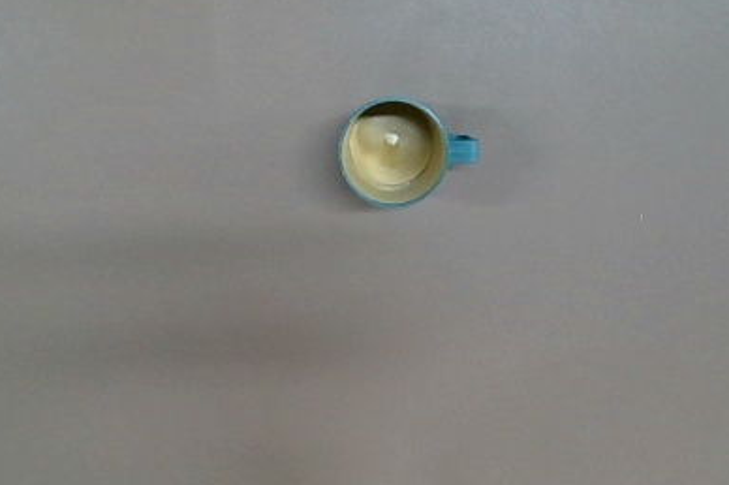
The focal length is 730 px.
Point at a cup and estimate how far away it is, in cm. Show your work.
Pixel: (397, 151)
Endpoints: (350, 183), (438, 119)
Size in the image = sqrt((438 - 350)^2 + (183 - 119)^2) = 109 px
True size ≈ 9.1 cm
Depth = focal length * true size / size in the image = 730 * 9.1 / 109 = 60.9 cm
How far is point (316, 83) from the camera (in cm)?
62.5
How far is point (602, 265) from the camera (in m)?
0.649
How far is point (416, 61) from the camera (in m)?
0.617
